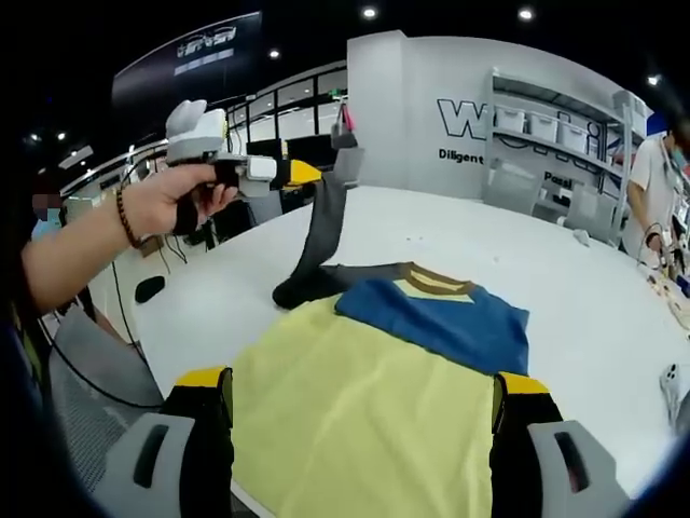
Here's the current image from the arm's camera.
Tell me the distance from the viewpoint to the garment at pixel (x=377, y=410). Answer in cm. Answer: 20.2
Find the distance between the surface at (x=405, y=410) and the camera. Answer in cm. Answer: 20.0
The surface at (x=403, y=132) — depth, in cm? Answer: 225.7
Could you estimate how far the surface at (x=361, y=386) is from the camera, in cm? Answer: 22.8
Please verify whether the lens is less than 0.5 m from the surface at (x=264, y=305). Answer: Yes
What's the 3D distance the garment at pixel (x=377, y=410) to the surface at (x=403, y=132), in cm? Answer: 274.7
